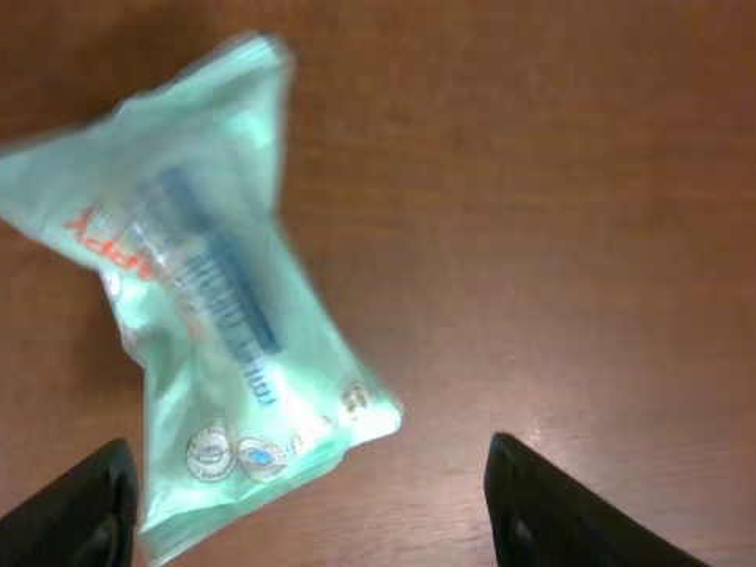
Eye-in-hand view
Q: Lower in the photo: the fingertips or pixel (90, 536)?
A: pixel (90, 536)
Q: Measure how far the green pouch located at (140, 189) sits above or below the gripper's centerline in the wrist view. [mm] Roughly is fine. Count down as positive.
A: -39
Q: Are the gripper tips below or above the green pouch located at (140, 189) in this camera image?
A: below
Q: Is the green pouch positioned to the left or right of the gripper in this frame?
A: left
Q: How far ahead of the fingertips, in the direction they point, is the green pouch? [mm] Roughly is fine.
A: 49
